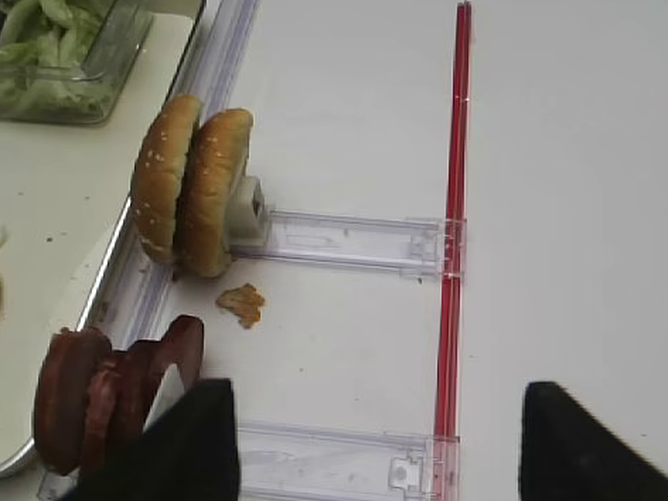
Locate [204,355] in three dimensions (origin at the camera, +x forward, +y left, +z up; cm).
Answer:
(36.7, 6.7, -5.5)

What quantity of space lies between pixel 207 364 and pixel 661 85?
1.166ft

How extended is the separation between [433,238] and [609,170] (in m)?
0.125

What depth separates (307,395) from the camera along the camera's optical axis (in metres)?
0.351

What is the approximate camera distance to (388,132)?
45.2 centimetres

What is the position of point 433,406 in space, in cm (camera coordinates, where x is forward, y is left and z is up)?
(34.5, -5.0, -7.8)

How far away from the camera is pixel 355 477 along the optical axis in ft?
1.074

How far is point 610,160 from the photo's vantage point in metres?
0.431

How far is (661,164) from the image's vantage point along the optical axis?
427 millimetres

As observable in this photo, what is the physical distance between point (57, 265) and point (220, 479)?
1.138ft

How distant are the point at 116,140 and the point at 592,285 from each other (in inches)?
12.08

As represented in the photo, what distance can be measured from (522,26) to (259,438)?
0.480 metres

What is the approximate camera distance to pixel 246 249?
403 millimetres

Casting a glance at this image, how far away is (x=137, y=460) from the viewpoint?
9.1 centimetres

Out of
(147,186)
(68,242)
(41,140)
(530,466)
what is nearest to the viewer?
(530,466)

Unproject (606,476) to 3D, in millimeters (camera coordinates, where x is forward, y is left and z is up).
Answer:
(83, -33, -27)

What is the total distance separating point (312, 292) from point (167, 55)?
0.224 meters

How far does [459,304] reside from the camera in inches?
14.83

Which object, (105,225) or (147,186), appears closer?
(147,186)

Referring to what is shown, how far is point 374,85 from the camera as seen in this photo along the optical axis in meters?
0.478

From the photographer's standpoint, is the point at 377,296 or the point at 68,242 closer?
the point at 377,296

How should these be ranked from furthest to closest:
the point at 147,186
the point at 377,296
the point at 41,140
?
the point at 41,140 → the point at 377,296 → the point at 147,186

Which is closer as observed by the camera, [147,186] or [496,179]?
[147,186]
